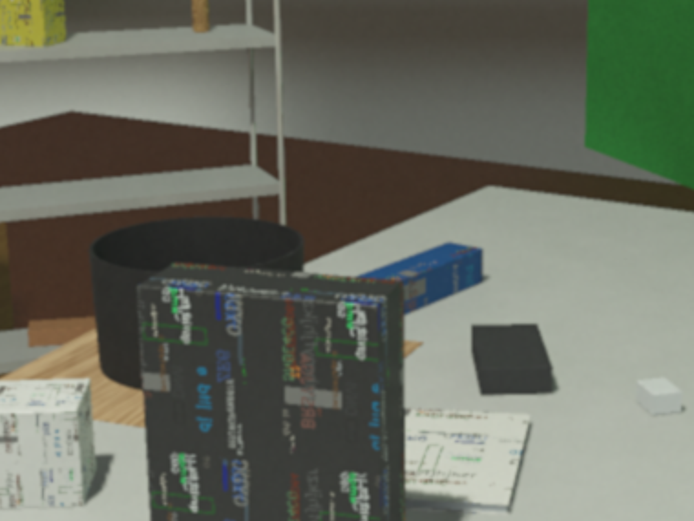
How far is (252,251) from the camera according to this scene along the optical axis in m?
1.541

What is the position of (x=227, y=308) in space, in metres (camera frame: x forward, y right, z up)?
(1.007, -0.078, -0.031)

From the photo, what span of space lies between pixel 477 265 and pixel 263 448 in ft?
2.305

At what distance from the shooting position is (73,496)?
116.8 centimetres

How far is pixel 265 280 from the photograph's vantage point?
1031 mm

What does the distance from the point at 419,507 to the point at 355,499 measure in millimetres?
145

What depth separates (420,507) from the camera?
1.148 metres

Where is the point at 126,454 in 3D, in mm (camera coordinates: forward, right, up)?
(1264, -179, -158)

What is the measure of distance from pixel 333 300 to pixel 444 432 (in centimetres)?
31.9

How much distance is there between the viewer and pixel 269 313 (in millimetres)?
998

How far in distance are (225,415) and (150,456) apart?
6.7cm

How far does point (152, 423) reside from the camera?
1.050m

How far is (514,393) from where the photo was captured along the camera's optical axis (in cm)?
136.9

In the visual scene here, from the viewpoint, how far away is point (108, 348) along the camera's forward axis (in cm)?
141.9
